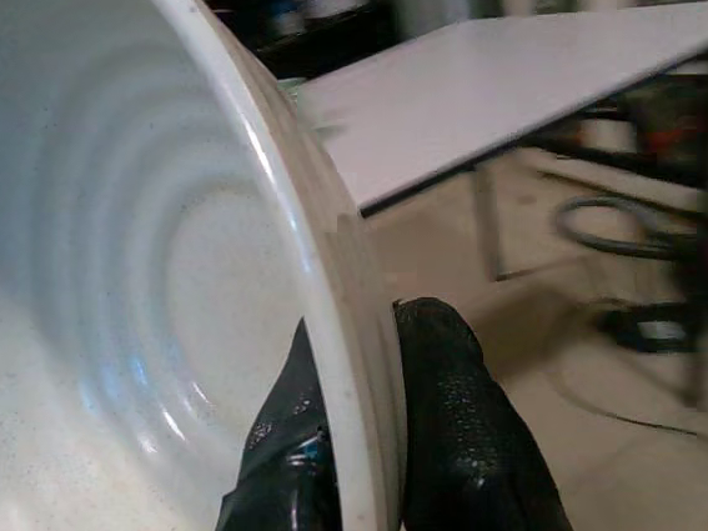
[request] Checking: how far is the spot at (x=666, y=131) from my camera right now, in mm? Format: JSON
[reply] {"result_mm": 841}
[request] Based on this photo, what's the distance between the spot at (x=151, y=515) and the spot at (x=666, y=131), in mm? Format: JSON
[reply] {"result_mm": 943}
[request] Give me the depth of the spot at (x=306, y=424). Report lengths in mm. Format: JSON
[reply] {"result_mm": 61}
[request] Need the closer of the spot at (x=172, y=265) and the spot at (x=692, y=350) to the camera. Format: JSON
[reply] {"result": "spot at (x=172, y=265)"}
[request] Find the real distance, not the image one, between the spot at (x=692, y=350) and the spot at (x=306, y=424). Report lengths in mm. Format: JSON
[reply] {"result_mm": 1140}
